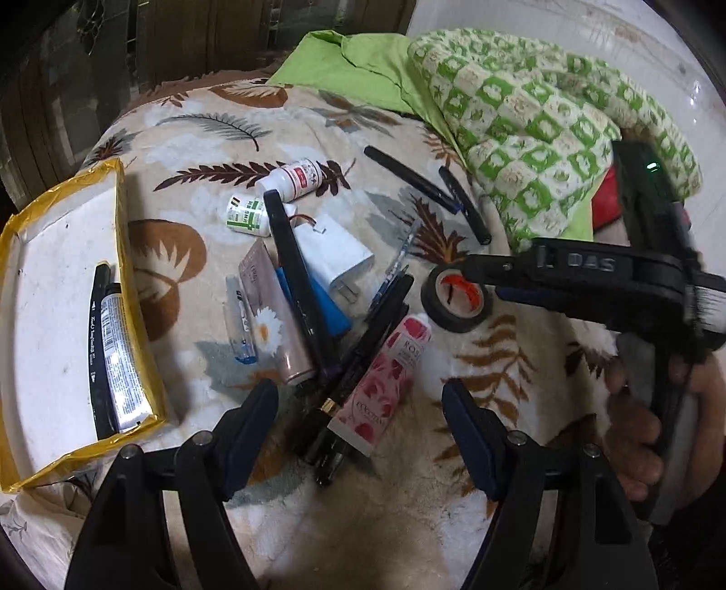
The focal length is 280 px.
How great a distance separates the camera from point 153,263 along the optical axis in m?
0.177

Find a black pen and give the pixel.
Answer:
[97, 336]

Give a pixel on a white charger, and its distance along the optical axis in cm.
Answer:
(336, 258), 19.6 cm

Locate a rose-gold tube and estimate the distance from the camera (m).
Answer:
(272, 309), 0.174 m

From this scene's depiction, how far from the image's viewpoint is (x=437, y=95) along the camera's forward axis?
31.2 centimetres

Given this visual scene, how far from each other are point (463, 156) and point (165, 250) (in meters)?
0.394

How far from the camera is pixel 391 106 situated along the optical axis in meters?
0.384

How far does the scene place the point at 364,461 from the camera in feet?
0.495

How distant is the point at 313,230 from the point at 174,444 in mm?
177

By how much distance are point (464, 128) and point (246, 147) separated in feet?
0.943

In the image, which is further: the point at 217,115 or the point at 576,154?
the point at 217,115

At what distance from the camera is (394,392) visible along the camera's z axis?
174 mm

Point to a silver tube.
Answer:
(120, 358)

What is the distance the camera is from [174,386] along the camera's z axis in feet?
0.462

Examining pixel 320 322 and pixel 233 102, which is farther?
pixel 233 102

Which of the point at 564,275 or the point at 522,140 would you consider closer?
the point at 564,275

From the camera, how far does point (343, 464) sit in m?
0.147

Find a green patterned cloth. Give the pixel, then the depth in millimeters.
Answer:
(544, 135), 239 millimeters

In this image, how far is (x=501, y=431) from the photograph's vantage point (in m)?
0.074

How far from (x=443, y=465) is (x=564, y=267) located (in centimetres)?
14.1

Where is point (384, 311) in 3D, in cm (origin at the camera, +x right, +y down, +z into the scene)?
(1.8, 0.3, 20.6)

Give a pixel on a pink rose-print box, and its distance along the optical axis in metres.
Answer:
(386, 381), 0.174 metres

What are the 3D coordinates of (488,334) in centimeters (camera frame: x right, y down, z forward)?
(11.1, 2.4, 22.1)
